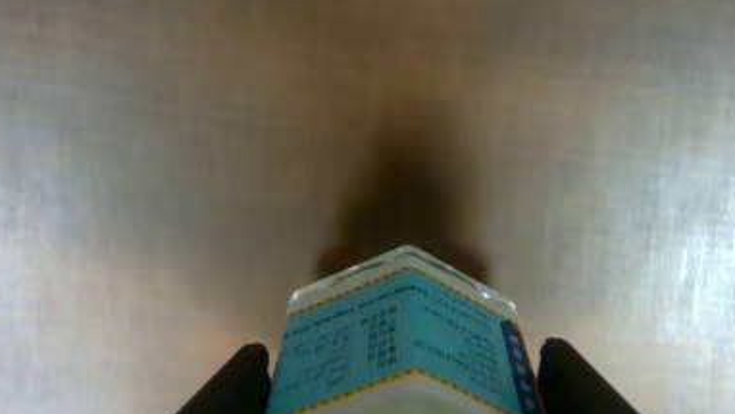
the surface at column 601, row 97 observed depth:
93 mm
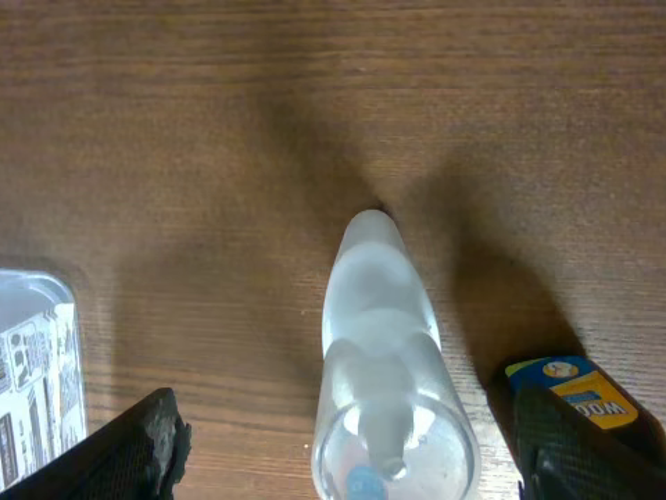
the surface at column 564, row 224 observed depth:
203 mm
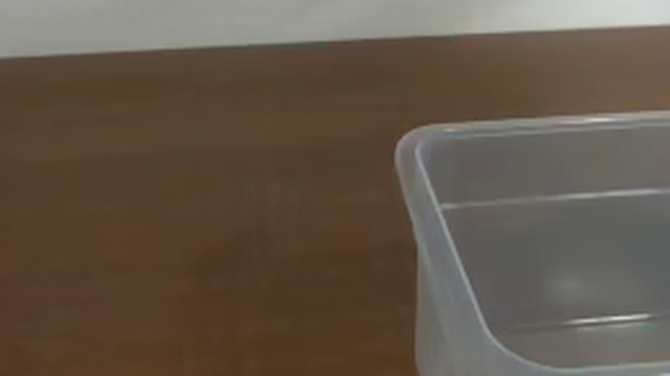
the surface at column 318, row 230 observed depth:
423 mm
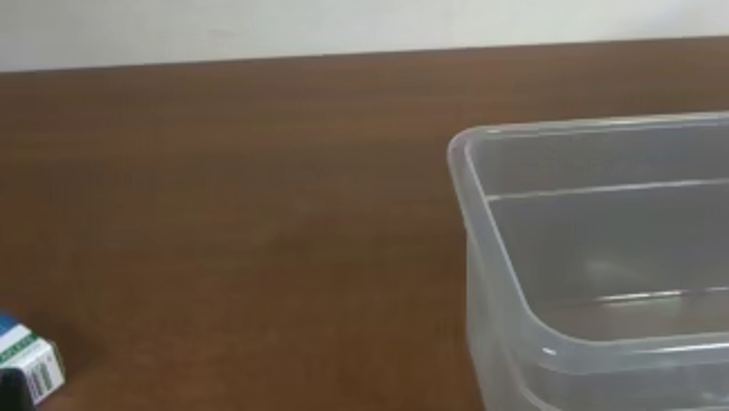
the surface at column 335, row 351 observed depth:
339 mm
